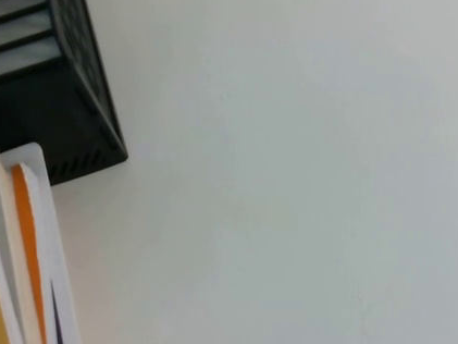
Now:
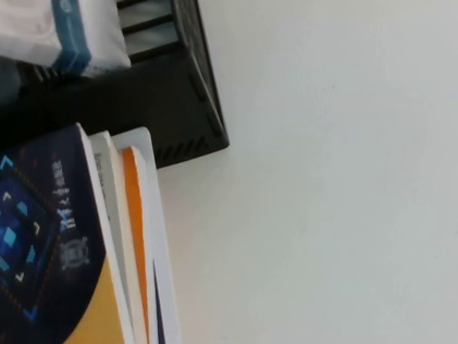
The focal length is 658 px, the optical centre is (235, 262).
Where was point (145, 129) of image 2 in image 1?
[36, 144]
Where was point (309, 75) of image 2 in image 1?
[204, 84]
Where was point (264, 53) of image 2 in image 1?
[159, 63]
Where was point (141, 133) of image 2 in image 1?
[32, 149]
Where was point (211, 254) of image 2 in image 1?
[115, 269]
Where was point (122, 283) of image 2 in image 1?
[14, 307]
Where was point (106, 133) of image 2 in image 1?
out of view
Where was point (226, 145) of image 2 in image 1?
[125, 157]
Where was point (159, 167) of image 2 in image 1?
[54, 183]
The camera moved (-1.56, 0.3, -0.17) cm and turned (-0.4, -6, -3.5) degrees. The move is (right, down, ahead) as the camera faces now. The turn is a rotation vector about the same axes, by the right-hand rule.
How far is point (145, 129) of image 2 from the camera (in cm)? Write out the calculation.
Same point in image 1: (36, 144)
Lens distortion: small
Without the rotation = (36, 144) rotated by (0.4, 6, 3.5) degrees = (116, 133)
Disparity in x = 116 - 145 = -29 px
Pixels from centre = 116 - 235 = -119 px
Depth = (focal length · move right - pixels from centre · move ahead) / disparity = (658 · (-1.56) - (-119) · (-0.17)) / (-29) = (-1026.48 - 20.23) / (-29) = -1046.71 / (-29) = 36.1 cm
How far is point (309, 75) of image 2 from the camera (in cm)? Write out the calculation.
Same point in image 1: (204, 84)
Lens distortion: small
Without the rotation = (204, 84) rotated by (0.4, 6, 3.5) degrees = (284, 79)
Disparity in x = 284 - 309 = -25 px
Pixels from centre = 284 - 235 = 49 px
Depth = (focal length · move right - pixels from centre · move ahead) / disparity = (658 · (-1.56) - 49 · (-0.17)) / (-25) = (-1026.48 - (-8.33)) / (-25) = -1018.15 / (-25) = 40.7 cm
